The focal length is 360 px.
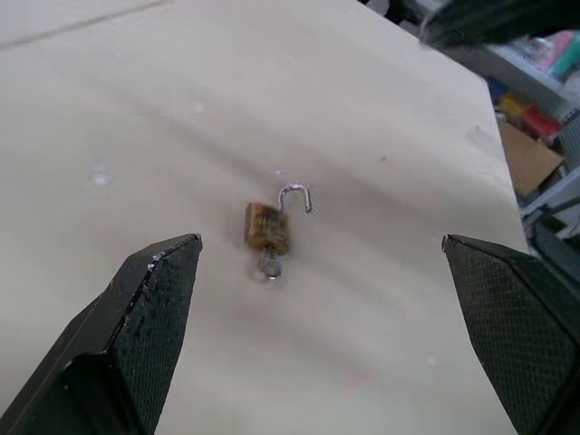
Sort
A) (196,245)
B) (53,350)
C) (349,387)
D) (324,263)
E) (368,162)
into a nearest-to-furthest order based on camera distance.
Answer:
(53,350)
(196,245)
(349,387)
(324,263)
(368,162)

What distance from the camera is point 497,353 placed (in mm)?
76

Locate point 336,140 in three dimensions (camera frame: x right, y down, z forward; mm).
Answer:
(34, -58, 268)

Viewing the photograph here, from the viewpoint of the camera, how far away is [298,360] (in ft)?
0.472

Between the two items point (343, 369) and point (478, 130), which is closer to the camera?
point (343, 369)

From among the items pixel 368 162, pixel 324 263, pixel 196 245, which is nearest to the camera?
pixel 196 245

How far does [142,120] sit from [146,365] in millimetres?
161

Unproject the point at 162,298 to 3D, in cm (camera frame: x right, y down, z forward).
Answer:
(-2.6, 1.7, 7.4)

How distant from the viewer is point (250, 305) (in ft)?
0.494

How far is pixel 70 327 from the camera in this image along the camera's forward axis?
0.060 meters

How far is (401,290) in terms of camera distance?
19.5 centimetres

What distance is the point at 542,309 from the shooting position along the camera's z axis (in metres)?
0.062

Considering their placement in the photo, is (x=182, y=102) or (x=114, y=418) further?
(x=182, y=102)

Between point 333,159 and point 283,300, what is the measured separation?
0.122 meters

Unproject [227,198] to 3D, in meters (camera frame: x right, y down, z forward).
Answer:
(-0.033, -0.010, 0.184)

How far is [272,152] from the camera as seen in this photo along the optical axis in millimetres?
225

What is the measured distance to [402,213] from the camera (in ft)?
0.799

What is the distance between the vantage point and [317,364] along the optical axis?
14.7 cm

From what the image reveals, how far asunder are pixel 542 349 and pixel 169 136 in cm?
18.6

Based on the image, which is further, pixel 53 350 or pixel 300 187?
pixel 300 187

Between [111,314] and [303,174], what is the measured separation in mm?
173

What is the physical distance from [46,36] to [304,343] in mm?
222

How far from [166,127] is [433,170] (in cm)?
22.0
